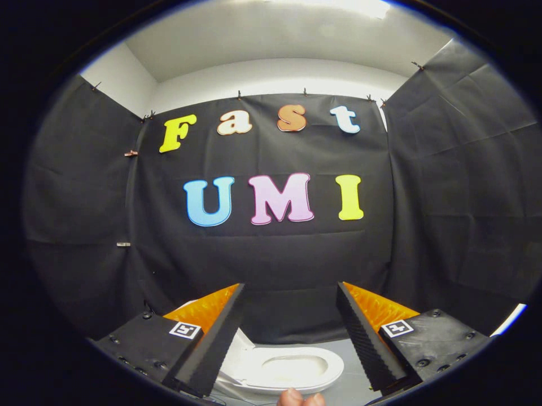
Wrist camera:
**Question:** In terms of depth, which comes first from the camera: the black cloth wall at (277,260) or point (240,127)? Reply in plain English.
**Answer:** The closer one is the black cloth wall at (277,260).

**Question:** Looking at this photo, is point (217,229) farther from the camera than point (291,107)? Reply YES or NO.
**Answer:** NO

**Question:** What distance separates point (227,95) from the camera, in metres? Reply in plain English.
**Answer:** Around 1.291 metres.

